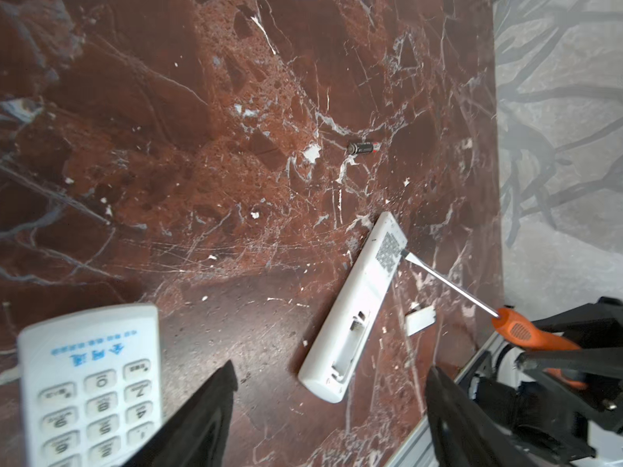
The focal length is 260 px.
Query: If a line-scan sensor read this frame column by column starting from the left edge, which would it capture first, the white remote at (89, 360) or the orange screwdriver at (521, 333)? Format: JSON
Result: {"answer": "the white remote"}
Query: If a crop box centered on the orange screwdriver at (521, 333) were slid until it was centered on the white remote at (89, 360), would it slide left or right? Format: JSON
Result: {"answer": "left"}
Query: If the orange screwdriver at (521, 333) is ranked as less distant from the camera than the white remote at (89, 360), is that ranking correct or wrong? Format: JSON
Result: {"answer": "wrong"}
